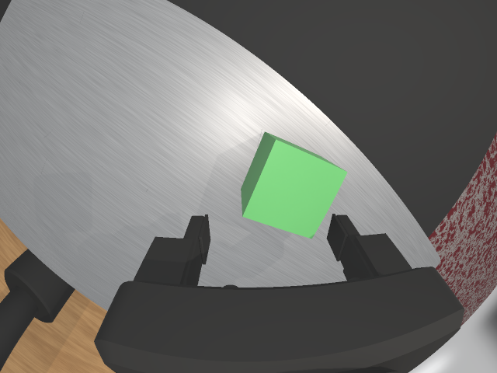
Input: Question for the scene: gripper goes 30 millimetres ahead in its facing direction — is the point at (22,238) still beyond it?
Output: no
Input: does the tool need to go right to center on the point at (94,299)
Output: no
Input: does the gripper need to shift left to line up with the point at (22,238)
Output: yes
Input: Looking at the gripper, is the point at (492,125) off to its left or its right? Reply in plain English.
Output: Relative to my fingers, the point at (492,125) is on my right.
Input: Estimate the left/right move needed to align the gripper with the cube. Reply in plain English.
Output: Measured left/right from the fingertips, the cube sits 6 millimetres right.
